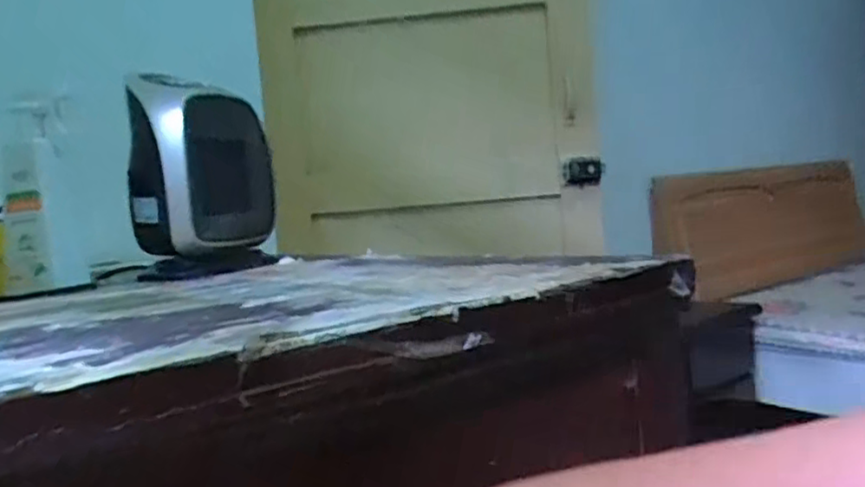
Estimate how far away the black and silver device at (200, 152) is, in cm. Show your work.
Edge pixels: (199, 82), (199, 254)
True span ~ 23.4 cm
Apparent span = 254 - 82 = 172 px
Focal length ~ 680 px
Depth = focal length * true span / apparent span = 680 * 23.4 / 172 = 92.5 cm
